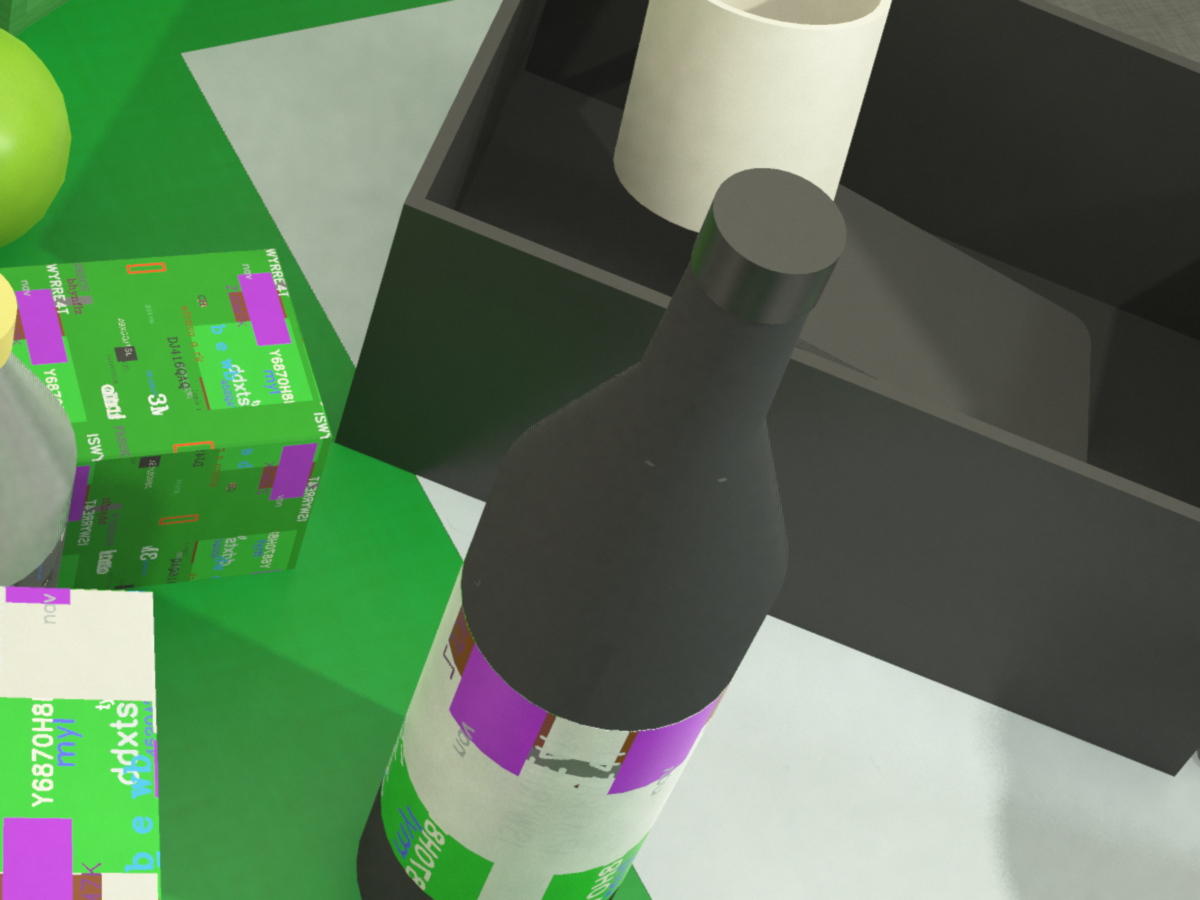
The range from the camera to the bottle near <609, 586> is 0.638 meters.
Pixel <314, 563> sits 0.864 meters from the camera.
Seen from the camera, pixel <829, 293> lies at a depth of 0.906 meters.
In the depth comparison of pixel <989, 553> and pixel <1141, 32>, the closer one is pixel <989, 553>.
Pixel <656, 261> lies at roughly 0.975 meters from the camera.
